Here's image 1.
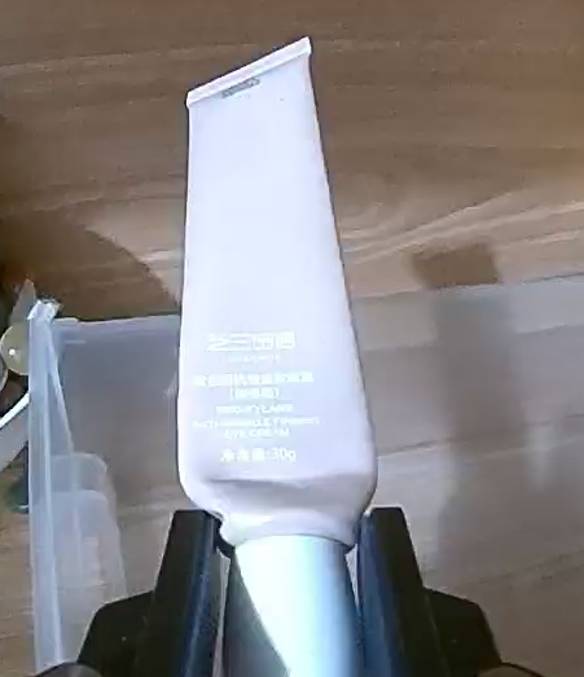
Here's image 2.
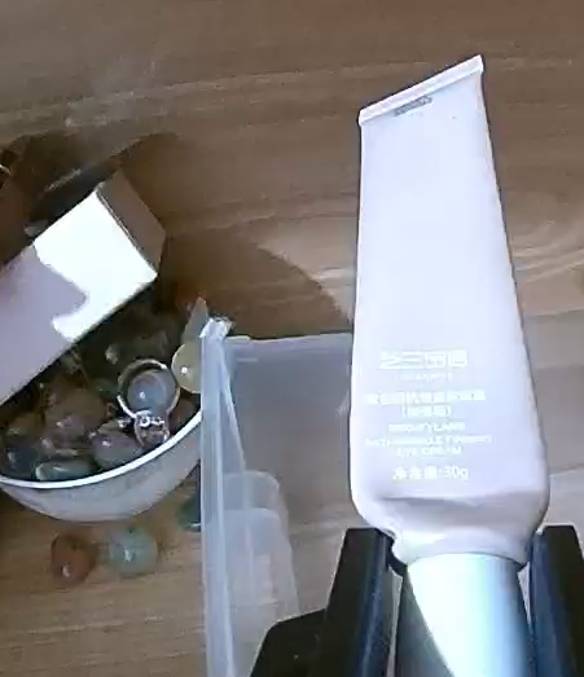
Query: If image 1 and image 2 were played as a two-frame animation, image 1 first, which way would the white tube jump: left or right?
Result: right
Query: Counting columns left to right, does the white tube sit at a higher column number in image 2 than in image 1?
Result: yes
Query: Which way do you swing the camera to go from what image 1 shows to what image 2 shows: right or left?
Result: left
